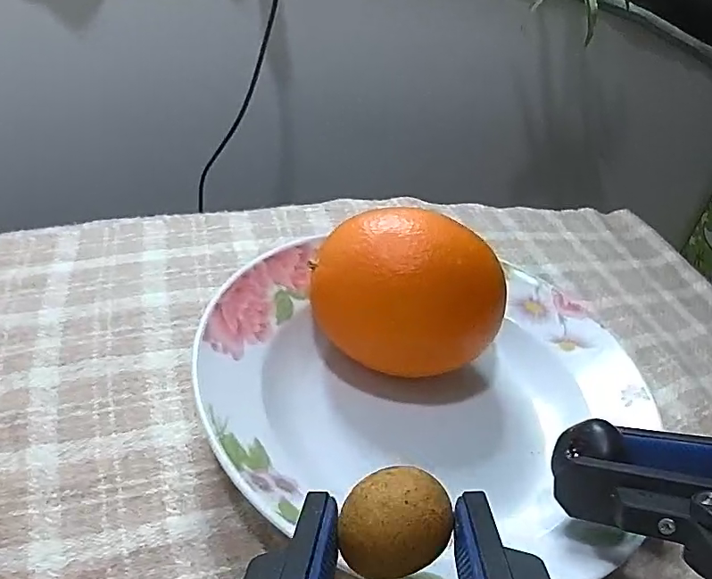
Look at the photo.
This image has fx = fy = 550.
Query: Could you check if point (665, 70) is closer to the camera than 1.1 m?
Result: yes
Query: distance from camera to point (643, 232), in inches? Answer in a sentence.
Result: Seen from the camera, point (643, 232) lies at a depth of 16.8 in.
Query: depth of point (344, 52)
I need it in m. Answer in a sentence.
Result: From where the picture was taken, point (344, 52) is about 0.437 m away.
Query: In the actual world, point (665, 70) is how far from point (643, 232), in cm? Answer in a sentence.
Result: distance from point (665, 70) to point (643, 232) is roughly 27.7 cm
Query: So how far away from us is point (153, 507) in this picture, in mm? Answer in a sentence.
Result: Looking through the camera, point (153, 507) is about 160 mm away.
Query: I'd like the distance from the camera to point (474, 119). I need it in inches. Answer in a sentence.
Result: The camera is separated from point (474, 119) by 20.6 in.
